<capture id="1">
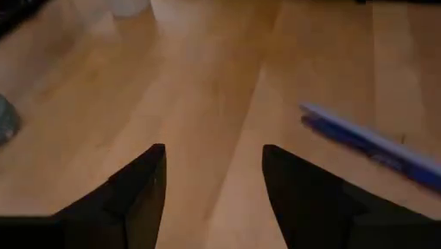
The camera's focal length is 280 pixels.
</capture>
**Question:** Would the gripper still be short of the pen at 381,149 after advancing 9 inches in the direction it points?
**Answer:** no

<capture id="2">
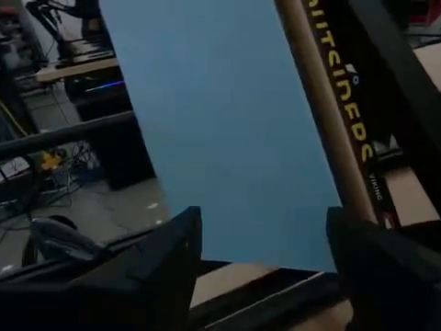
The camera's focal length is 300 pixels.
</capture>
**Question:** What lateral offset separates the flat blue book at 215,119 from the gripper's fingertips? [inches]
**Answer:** 0.9 inches left to line up with the flat blue book at 215,119.

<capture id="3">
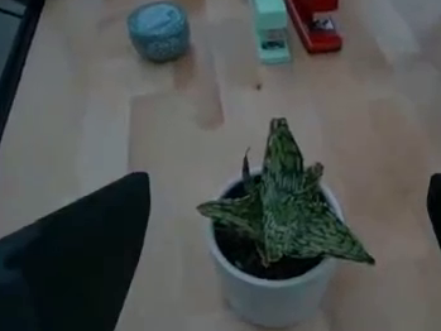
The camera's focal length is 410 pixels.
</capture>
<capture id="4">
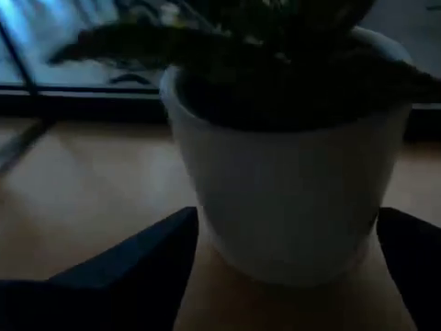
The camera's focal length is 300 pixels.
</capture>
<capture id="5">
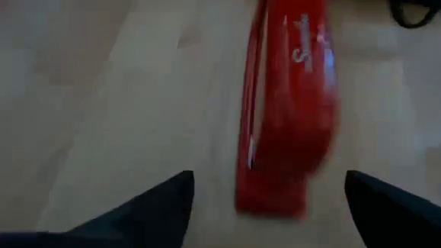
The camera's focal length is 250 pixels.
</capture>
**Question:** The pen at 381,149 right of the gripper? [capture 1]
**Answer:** yes

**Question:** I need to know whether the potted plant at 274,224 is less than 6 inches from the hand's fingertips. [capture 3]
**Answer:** yes

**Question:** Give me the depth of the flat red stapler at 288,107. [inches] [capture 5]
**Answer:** Approximately 3.4 inches.

